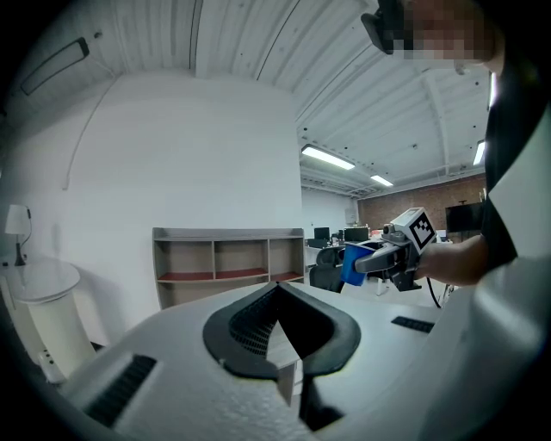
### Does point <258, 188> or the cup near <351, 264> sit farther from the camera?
point <258, 188>

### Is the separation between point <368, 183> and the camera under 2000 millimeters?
No.

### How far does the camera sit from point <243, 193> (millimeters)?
858

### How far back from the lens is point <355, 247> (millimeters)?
221

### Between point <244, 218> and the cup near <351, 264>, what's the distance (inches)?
28.7

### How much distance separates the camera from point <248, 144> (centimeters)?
90.6

